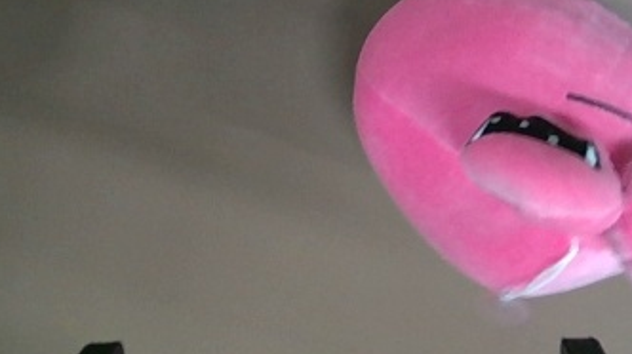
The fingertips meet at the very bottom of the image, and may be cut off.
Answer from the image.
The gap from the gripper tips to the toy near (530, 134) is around 5.4 inches.
